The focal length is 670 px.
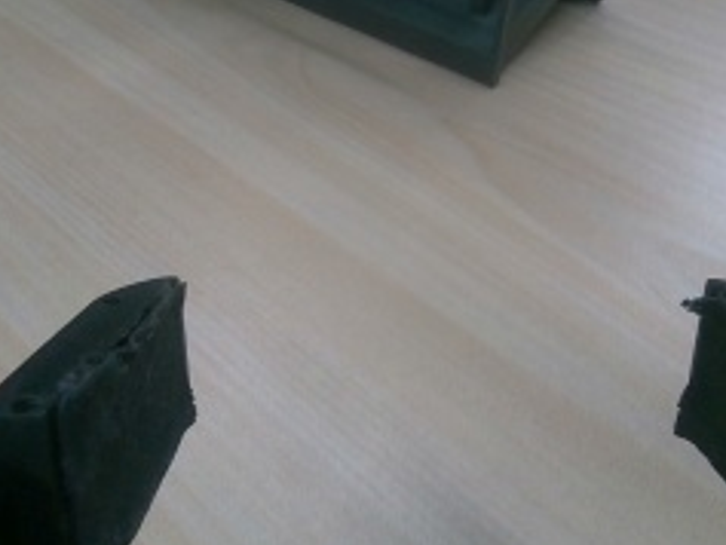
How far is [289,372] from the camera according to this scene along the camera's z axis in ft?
0.545

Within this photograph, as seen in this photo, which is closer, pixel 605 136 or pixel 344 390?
pixel 344 390

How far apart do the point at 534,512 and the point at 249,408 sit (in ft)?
0.225

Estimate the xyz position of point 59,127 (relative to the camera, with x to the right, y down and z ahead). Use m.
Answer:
(-0.106, -0.051, 0.235)

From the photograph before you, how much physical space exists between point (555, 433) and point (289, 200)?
105 mm

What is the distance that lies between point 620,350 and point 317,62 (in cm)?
16.2

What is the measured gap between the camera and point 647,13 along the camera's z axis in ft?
0.959

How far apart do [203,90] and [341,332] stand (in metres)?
0.125

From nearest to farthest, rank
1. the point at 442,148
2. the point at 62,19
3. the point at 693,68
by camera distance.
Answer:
the point at 442,148 < the point at 693,68 < the point at 62,19

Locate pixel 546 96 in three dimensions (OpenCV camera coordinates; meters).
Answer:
(0.069, -0.066, 0.247)

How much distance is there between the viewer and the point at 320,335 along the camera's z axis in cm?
17.4

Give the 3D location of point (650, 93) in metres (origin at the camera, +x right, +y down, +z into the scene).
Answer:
(0.110, -0.068, 0.250)

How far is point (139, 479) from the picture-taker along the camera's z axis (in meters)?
0.082

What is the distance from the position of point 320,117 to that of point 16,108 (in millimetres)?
110

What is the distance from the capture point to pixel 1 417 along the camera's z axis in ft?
0.208

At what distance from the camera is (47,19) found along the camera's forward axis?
0.287 metres

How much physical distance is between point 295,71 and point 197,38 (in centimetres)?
4.9

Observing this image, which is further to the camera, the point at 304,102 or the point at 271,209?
the point at 304,102

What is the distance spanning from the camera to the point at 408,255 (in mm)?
193

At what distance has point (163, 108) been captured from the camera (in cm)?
24.1

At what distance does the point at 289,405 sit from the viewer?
0.160m

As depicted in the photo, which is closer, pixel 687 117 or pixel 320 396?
pixel 320 396

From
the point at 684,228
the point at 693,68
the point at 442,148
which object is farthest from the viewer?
the point at 693,68
